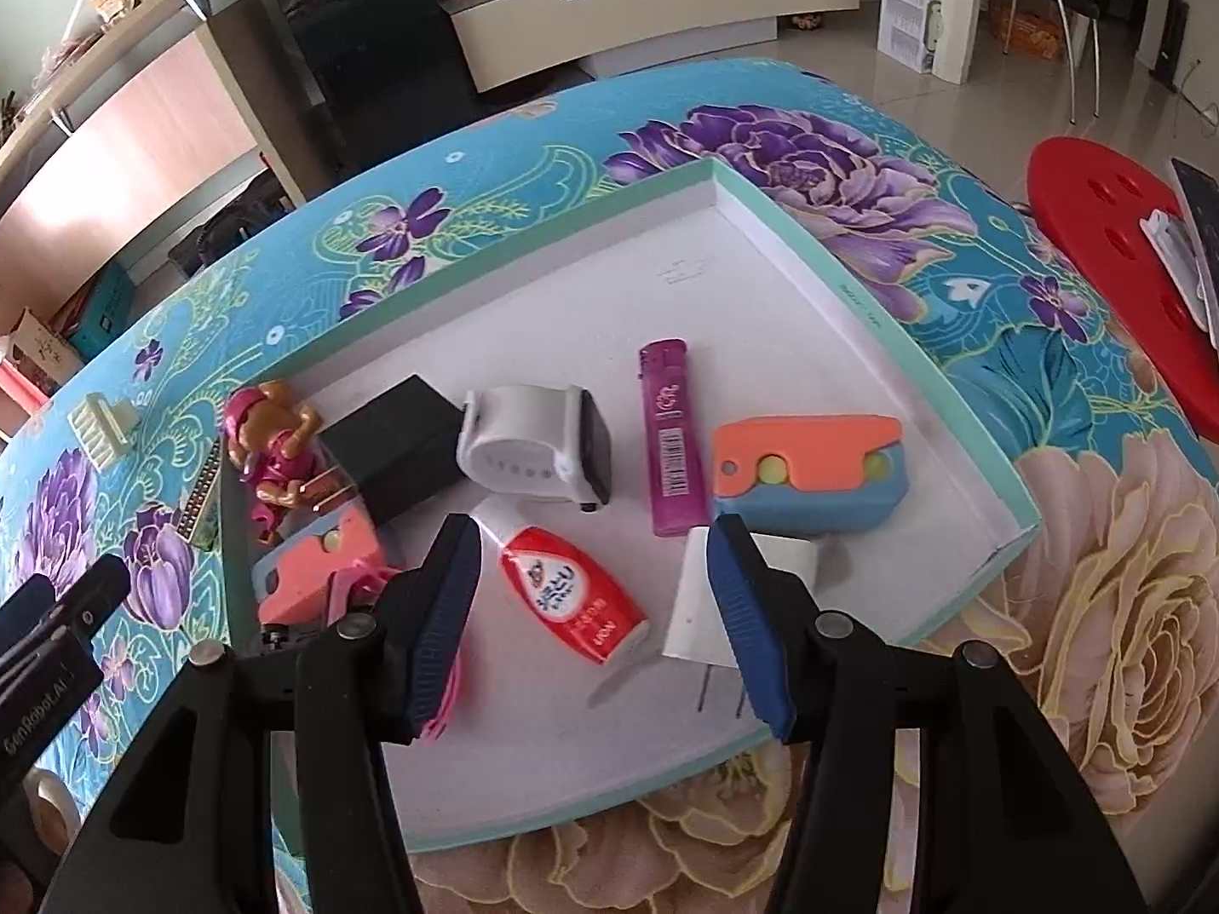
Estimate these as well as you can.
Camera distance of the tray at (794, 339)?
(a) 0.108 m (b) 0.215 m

b

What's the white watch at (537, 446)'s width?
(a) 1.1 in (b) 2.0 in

b

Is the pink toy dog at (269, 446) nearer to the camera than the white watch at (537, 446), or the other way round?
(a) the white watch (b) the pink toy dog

a

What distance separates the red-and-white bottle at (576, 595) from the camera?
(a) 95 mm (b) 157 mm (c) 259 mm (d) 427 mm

b

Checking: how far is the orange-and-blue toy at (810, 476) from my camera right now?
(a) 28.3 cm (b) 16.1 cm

b

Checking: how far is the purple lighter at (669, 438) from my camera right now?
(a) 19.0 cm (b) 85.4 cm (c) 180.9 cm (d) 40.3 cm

a

